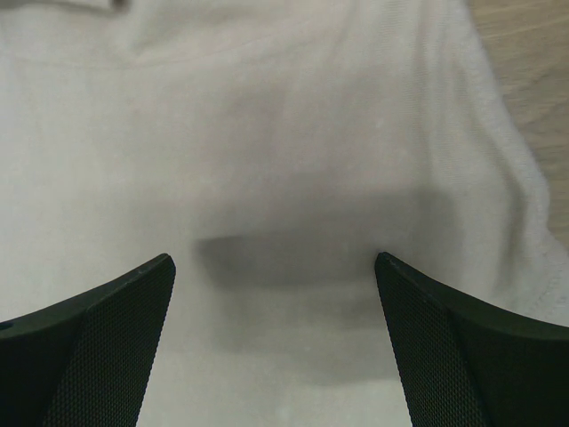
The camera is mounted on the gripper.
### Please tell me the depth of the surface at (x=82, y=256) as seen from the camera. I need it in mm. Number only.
179

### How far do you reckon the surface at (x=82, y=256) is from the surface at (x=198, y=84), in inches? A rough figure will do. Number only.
4

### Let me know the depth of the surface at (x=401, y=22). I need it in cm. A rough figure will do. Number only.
13

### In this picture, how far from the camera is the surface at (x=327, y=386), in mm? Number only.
171

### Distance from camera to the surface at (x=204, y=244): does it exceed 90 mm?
yes

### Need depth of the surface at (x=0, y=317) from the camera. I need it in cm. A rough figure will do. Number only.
20

